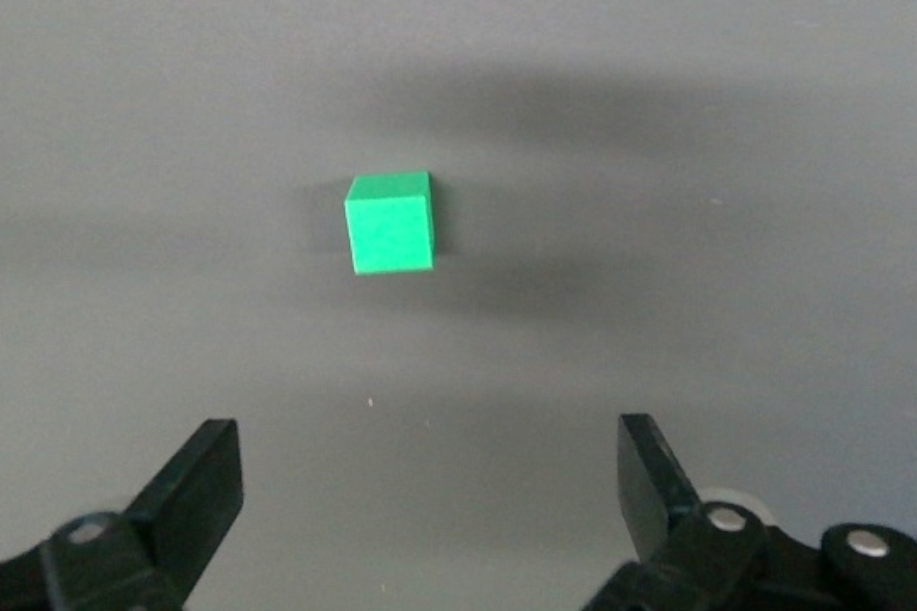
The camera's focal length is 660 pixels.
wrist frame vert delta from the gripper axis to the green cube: up: 5 cm
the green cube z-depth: 29 cm
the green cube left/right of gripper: left
